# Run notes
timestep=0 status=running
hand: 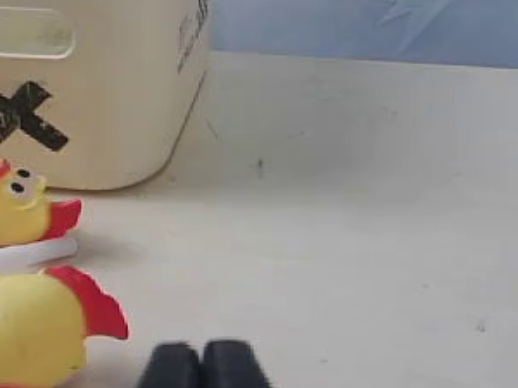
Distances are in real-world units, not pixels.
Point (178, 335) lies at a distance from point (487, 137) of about 273 millimeters.
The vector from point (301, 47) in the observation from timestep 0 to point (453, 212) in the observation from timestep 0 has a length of 372 millimeters.
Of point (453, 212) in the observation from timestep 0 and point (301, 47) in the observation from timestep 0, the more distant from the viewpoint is point (301, 47) in the observation from timestep 0.
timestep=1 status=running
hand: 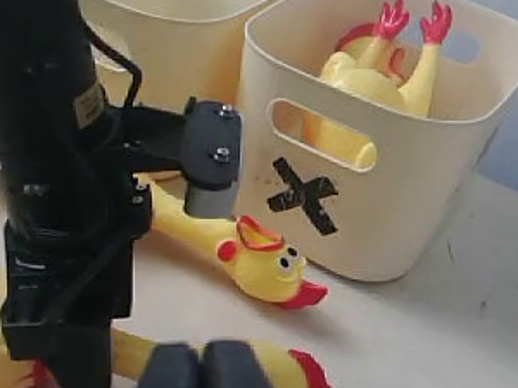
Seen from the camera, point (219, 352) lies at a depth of 112 millimeters.
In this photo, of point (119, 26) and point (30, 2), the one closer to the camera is point (30, 2).
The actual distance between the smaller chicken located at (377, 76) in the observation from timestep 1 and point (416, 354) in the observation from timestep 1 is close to 205 millimeters.
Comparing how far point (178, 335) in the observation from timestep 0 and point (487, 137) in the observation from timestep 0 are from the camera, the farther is point (487, 137) in the observation from timestep 0.
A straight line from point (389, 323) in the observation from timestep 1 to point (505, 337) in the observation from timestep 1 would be 81 millimeters long.
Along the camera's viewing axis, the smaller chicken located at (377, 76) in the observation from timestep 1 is 635 millimeters out.
